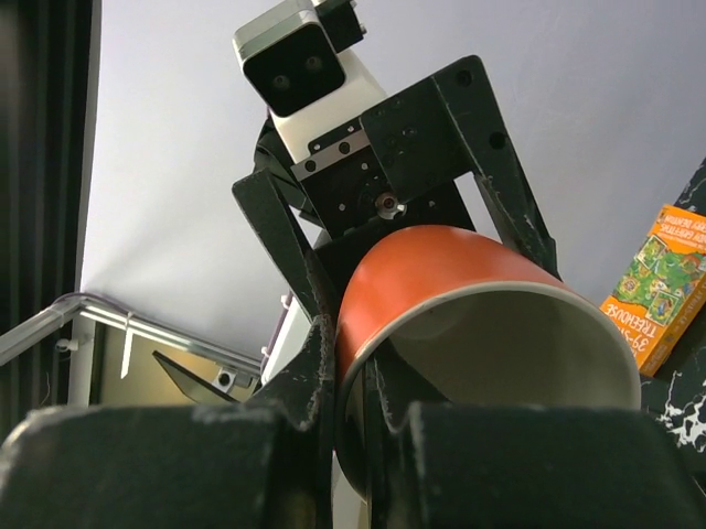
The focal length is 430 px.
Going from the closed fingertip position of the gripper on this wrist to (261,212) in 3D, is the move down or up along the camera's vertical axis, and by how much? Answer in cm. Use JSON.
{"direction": "up", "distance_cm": 4.7}

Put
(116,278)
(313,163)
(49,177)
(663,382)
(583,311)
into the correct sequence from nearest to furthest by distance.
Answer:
(583,311) < (313,163) < (663,382) < (116,278) < (49,177)

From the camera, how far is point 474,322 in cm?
17.6

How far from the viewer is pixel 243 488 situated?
0.121 feet

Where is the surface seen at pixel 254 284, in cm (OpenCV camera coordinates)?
(-19.9, 3.0, 83.4)

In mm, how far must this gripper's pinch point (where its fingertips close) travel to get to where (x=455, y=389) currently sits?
54

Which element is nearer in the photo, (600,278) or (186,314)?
(600,278)

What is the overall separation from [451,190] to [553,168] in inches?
20.70

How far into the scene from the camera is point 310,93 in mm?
220

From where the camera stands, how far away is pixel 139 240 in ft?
2.733

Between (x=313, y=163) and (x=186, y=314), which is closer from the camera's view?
(x=313, y=163)

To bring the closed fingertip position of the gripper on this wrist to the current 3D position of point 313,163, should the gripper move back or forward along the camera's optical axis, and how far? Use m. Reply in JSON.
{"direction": "forward", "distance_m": 0.078}

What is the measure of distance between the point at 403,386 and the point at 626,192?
2.410 feet

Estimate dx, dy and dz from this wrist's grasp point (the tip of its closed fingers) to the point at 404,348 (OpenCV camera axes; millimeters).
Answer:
(22, 15, 36)

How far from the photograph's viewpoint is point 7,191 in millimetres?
1993

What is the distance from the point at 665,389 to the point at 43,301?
2909 mm

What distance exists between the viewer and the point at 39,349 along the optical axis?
2.600 metres

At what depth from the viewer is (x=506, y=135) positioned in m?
0.189

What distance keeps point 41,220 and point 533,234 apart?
8.852ft

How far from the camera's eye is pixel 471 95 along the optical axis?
19.4 cm

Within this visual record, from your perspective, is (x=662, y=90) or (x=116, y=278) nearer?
(x=662, y=90)

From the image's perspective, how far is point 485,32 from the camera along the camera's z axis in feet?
2.022

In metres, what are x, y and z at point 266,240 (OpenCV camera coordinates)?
(-0.044, -0.014, 0.210)

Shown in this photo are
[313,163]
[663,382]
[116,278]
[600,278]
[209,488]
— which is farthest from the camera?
[116,278]

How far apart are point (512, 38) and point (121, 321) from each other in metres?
0.870

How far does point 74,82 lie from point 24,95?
0.848 ft

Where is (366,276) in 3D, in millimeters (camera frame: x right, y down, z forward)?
(3, 2, 144)
